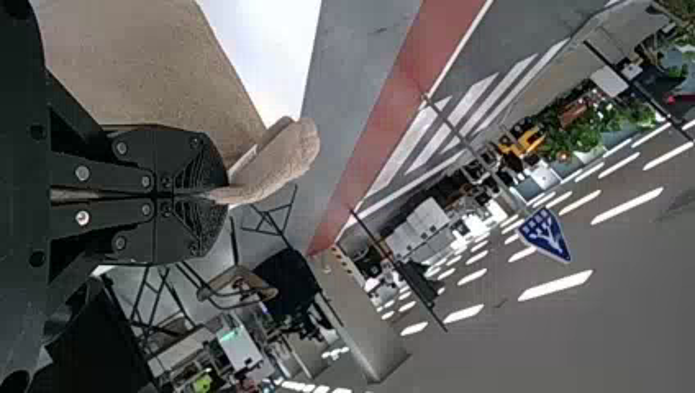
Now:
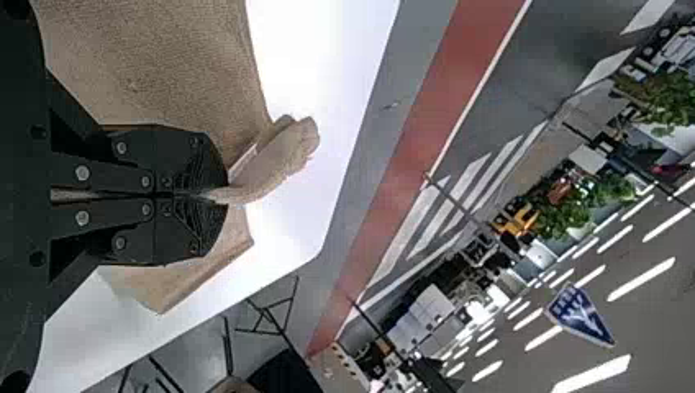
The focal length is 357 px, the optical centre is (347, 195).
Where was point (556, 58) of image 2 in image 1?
out of view
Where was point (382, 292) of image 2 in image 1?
[381, 202]
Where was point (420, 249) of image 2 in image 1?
[419, 165]
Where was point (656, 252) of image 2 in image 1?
[651, 181]
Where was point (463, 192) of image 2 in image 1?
[466, 112]
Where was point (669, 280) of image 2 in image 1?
[650, 208]
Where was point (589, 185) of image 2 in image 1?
[607, 108]
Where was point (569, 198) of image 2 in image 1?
[581, 122]
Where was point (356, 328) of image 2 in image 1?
[355, 233]
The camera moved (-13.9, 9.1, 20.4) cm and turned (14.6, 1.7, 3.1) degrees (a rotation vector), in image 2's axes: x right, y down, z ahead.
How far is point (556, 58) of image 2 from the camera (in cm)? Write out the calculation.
Same point in image 1: out of view, so can't triangulate
Estimated depth ≈ 387.5 cm
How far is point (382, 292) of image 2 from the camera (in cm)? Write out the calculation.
Same point in image 1: (381, 202)
Lens distortion: small
With the camera's turn undone = (381, 202) rotated by (-14.6, -1.7, -3.1) degrees = (374, 294)
Disparity in x = 374 - 382 = -8 px, too small to triangulate
Estimated depth ≈ 664.9 cm
